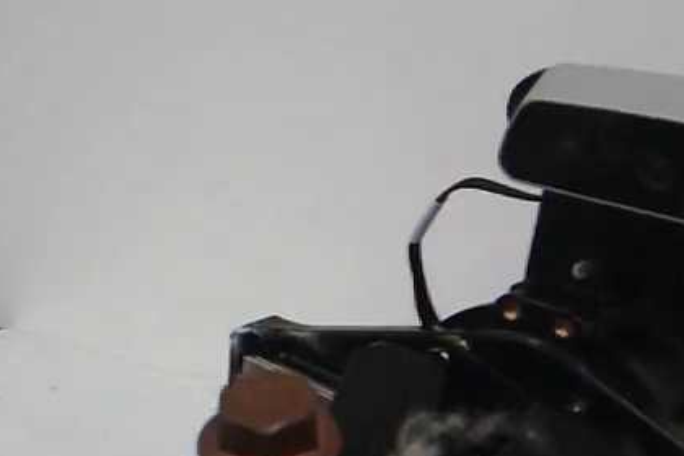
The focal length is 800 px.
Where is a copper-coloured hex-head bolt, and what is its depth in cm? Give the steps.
Pixel: (272, 438)
Endpoints: (202, 430), (337, 430)
Size in pixels = 337 - 202 = 135 px
Physical size: about 1.9 cm
Distance from the camera = focal length * physical size / size in pixels = 800 * 1.9 / 135 = 11.3 cm
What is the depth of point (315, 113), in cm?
58.1
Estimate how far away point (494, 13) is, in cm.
50.9
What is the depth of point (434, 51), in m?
0.533
